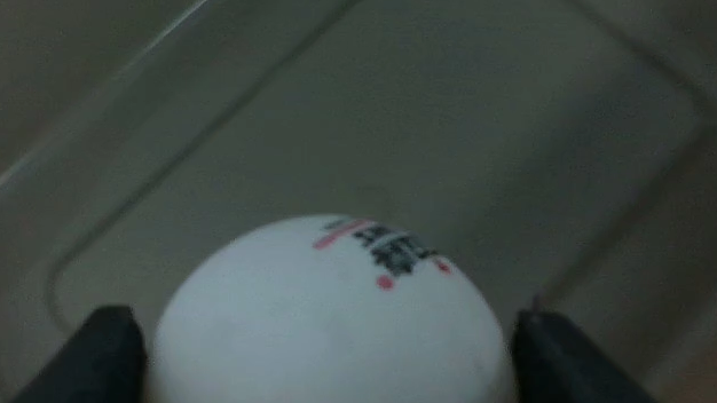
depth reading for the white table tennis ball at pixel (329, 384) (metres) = 0.096
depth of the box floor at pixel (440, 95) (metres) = 0.297
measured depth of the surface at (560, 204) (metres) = 0.285
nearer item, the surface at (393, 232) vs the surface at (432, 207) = surface at (393, 232)
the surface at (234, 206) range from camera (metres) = 0.291
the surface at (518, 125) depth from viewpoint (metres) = 0.293
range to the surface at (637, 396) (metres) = 0.098
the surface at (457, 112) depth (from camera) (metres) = 0.295
